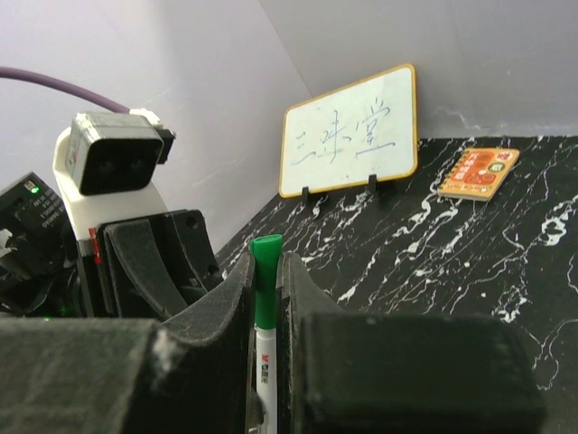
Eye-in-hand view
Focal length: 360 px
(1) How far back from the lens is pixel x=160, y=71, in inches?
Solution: 27.4 inches
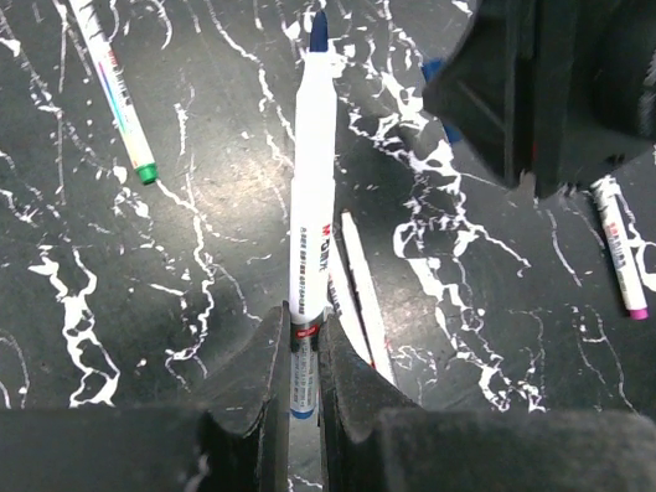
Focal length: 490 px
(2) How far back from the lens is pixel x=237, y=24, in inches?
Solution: 10.6 inches
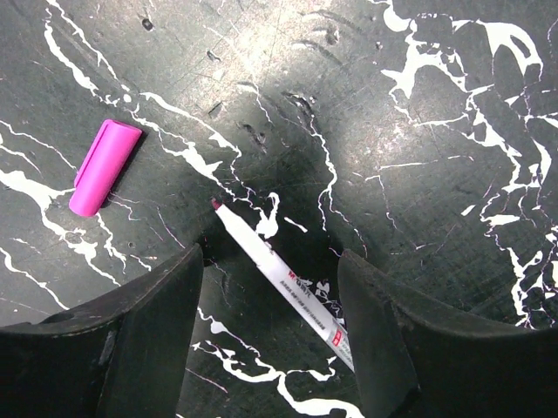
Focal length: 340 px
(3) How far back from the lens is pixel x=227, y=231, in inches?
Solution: 5.8 inches
